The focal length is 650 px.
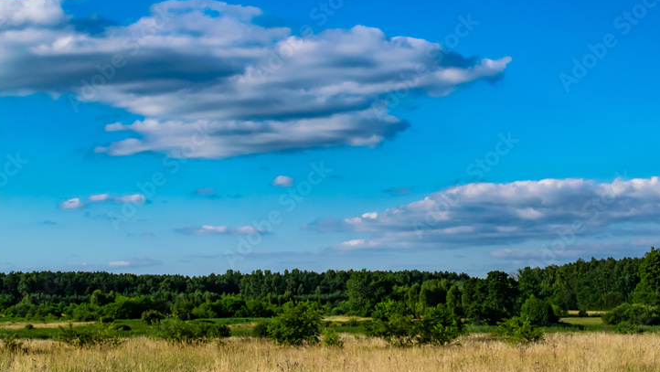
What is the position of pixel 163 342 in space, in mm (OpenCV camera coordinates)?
(-6199, 5842, 24940)

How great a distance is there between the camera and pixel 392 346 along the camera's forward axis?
2484 centimetres

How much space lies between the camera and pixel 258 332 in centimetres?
3949

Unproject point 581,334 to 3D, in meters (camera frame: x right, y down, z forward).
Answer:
(14.17, 8.40, 36.38)

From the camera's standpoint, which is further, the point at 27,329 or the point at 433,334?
the point at 27,329

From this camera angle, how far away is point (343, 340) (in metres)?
28.7

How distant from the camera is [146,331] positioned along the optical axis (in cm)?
4892

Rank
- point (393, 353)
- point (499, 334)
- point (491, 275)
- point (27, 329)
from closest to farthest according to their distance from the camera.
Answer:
1. point (393, 353)
2. point (499, 334)
3. point (27, 329)
4. point (491, 275)

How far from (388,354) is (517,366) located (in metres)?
4.80

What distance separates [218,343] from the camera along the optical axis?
24.6m

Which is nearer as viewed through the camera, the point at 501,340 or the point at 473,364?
the point at 473,364

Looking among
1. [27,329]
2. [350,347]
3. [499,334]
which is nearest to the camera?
[350,347]

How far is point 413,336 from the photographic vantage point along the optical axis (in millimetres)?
25896

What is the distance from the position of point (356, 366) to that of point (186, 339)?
1231cm

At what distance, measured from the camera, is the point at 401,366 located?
46.8 feet

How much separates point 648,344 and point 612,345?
236 centimetres

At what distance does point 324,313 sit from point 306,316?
7.34ft

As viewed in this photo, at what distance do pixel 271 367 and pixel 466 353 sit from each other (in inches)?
289

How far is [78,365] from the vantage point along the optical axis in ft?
54.3

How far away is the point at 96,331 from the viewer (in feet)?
80.7

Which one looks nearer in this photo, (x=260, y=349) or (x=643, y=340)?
(x=260, y=349)

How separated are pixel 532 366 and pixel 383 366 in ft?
11.5

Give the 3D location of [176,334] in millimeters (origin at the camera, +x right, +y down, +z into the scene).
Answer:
(-5976, 5816, 26164)
